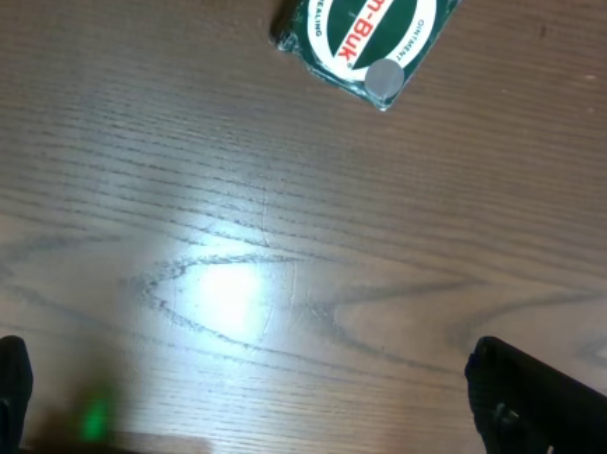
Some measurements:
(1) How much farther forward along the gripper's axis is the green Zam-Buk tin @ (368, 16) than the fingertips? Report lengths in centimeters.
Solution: 13.5
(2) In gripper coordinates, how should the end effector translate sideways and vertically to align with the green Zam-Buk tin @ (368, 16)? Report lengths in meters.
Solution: 0.052 to the right, 0.059 up
